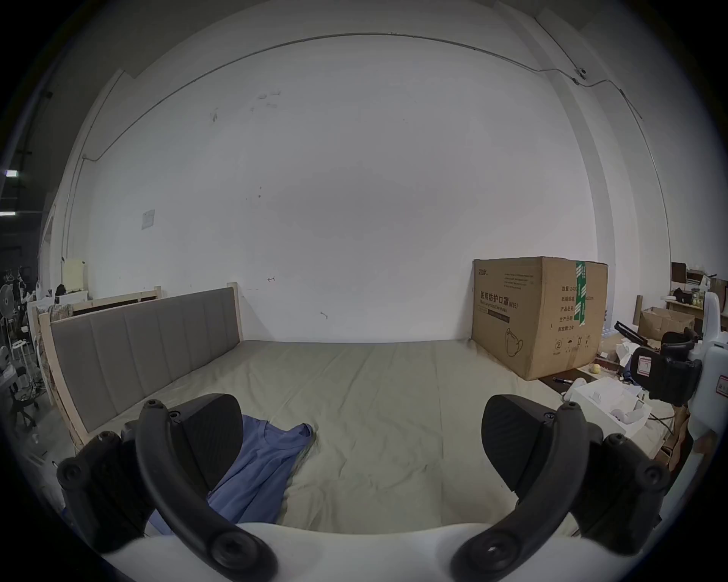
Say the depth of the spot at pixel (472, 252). About 1220 millimetres.
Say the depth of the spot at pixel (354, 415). About 580 millimetres.
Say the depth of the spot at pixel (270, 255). About 1257 millimetres.
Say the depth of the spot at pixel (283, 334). About 1306 millimetres.
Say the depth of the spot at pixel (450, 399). About 636 millimetres.
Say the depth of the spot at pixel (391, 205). About 1208 millimetres.
